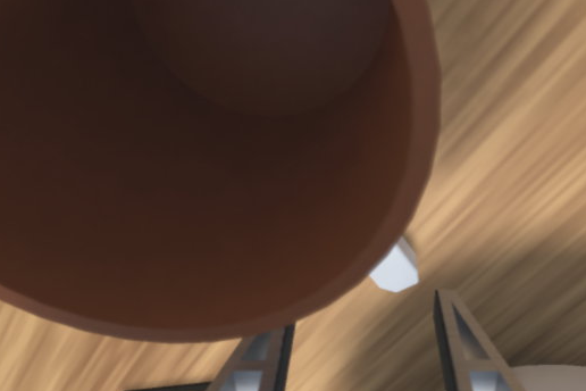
* **required vertical gripper shift to the mug at (152,94), wrist frame (metres; count up as positive):** 0.05
* **L/R offset from the jaws to the mug at (152,94) (metres; positive means right):** -0.05
* **the point at (487,271) horizontal offset from tool tip (metres; positive means right):** 0.04
* **forward end effector travel left to the mug at (152,94) (metres):** 0.02
